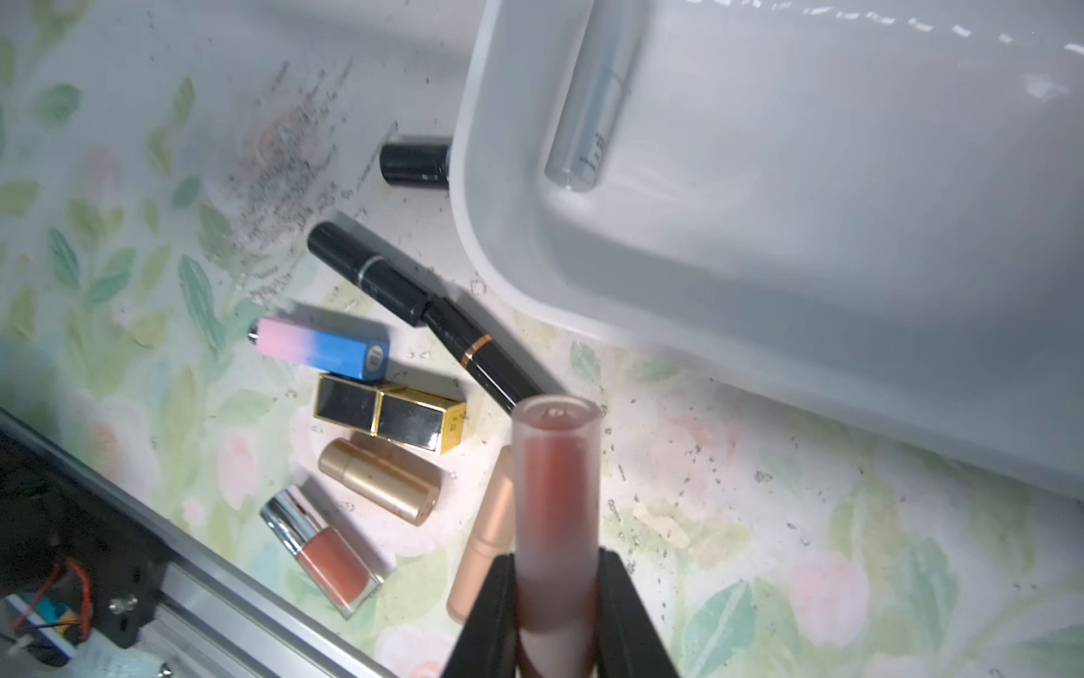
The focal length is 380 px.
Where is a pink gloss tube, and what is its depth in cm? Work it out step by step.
Pixel: (551, 587)
Edges: (516, 536), (598, 536)
Size in pixels = 598 - 516 = 82 px
Physical size ≈ 1.6 cm
Depth = focal length × physical size / size in pixels = 380 × 1.6 / 82 = 7.4 cm
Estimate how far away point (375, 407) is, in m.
0.187
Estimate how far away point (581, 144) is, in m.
0.162
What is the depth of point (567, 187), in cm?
18.2
